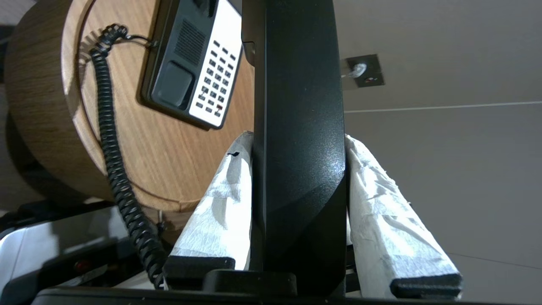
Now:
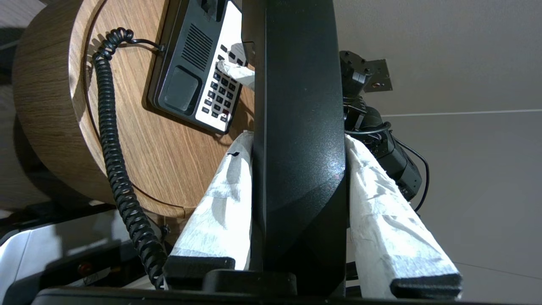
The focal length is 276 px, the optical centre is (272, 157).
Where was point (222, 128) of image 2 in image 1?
[217, 123]
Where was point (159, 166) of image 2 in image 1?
[154, 161]
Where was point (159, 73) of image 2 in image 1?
[152, 68]
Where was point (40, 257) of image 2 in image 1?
[36, 255]
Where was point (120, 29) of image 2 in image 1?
[114, 25]
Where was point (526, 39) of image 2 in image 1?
[514, 32]
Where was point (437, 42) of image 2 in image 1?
[427, 36]
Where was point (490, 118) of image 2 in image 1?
[481, 111]
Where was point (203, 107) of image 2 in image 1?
[197, 102]
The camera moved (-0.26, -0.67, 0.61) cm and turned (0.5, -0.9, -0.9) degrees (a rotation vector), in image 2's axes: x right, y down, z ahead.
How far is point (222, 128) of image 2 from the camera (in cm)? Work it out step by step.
In image 1: (217, 123)
Lens distortion: small
Without the rotation = (217, 123) rotated by (-0.5, 0.9, 0.9) degrees = (222, 125)
Disparity in y = 125 - 128 = -3 px, too small to triangulate
Depth by eye ≈ 47.5 cm
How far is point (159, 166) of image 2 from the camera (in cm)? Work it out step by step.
In image 1: (154, 161)
Lens distortion: small
Without the rotation = (154, 161) rotated by (-0.5, 0.9, 0.9) degrees = (159, 162)
Disparity in y = 162 - 166 = -4 px, too small to triangulate
Depth by eye ≈ 40.2 cm
